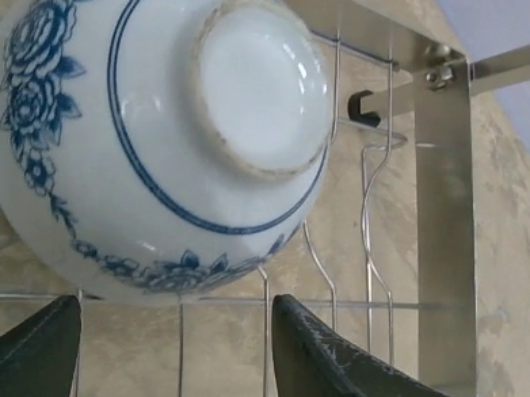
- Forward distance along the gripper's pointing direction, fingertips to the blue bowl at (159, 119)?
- 1.6 cm
